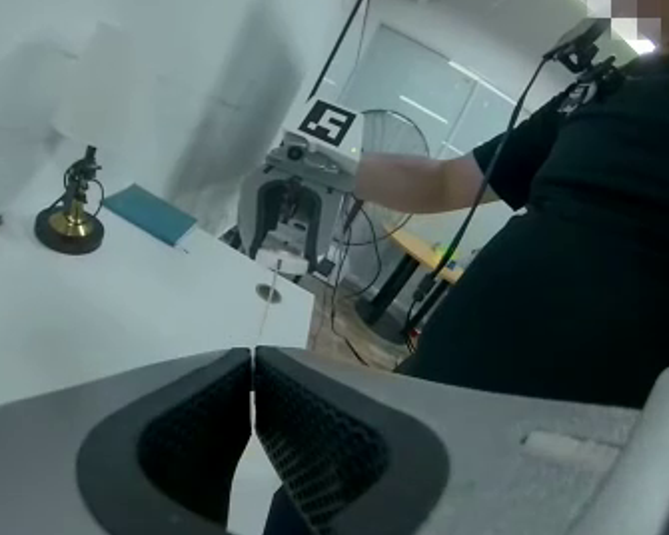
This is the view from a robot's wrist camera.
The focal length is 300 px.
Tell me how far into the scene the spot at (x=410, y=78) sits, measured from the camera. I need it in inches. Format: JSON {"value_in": 103.5}
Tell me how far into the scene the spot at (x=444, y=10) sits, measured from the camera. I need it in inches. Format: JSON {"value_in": 92.6}
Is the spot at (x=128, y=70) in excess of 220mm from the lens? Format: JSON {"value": true}
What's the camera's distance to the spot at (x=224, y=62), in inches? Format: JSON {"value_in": 31.9}
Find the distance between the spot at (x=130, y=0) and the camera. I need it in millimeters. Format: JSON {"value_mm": 326}
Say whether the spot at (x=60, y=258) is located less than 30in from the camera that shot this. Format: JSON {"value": true}
